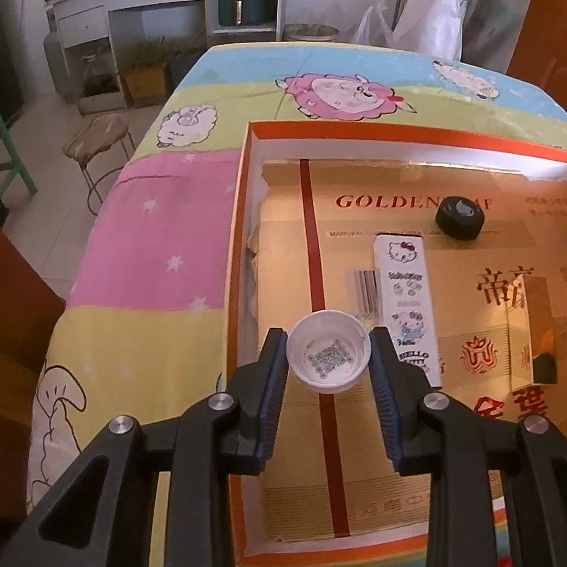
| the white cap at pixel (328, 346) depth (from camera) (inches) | 4.6 |
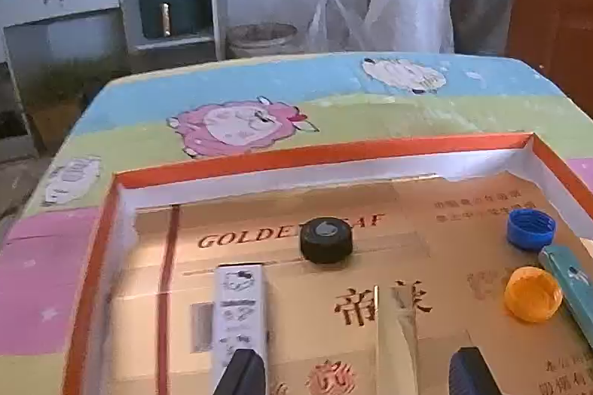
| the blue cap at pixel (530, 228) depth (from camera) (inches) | 10.4 |
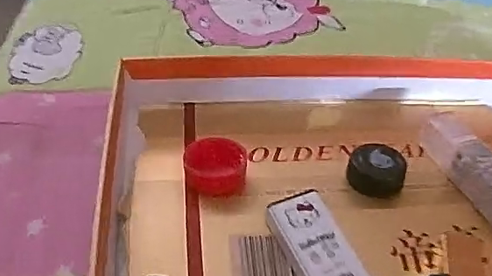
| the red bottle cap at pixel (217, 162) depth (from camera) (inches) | 9.8 |
